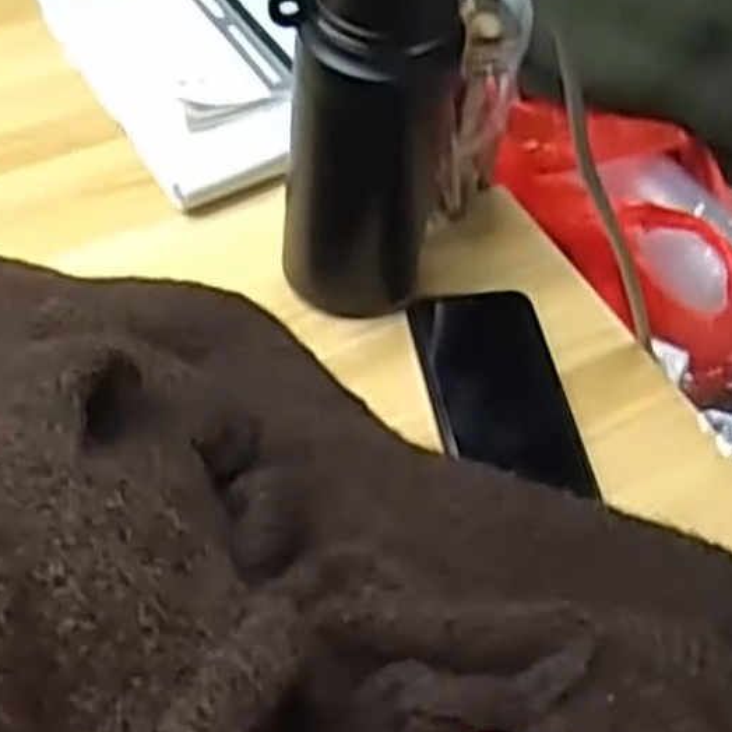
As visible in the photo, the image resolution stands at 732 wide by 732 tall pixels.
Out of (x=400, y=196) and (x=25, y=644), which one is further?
(x=400, y=196)

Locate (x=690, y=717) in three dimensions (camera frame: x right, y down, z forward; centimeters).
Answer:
(14.2, 15.3, 49.4)

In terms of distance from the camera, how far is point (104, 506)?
1.328ft

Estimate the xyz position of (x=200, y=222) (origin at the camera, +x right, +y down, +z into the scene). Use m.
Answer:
(-0.105, -0.091, 0.705)

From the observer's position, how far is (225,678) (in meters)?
0.39

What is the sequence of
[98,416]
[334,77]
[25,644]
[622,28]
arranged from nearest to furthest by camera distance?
[25,644], [98,416], [334,77], [622,28]

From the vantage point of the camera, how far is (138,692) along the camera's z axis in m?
0.38

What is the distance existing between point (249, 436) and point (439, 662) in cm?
15.0

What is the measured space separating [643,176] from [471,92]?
213mm

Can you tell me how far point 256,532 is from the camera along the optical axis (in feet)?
1.73

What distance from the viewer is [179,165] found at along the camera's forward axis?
0.72 metres

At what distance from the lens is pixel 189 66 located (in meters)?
0.77

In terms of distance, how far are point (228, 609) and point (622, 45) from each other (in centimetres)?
51.8

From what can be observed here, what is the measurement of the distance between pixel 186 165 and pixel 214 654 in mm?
405

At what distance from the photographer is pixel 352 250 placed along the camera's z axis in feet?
2.09

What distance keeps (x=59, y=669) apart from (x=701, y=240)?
53.4 cm

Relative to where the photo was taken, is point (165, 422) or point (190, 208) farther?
point (190, 208)

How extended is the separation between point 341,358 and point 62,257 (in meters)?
0.18

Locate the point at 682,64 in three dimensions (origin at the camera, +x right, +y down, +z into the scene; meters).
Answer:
(0.213, -0.203, 0.759)

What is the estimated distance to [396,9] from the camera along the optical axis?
52.4cm

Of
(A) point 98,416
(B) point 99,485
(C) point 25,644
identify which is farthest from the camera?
(A) point 98,416

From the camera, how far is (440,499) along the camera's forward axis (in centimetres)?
57.4

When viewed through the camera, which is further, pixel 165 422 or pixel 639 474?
pixel 639 474
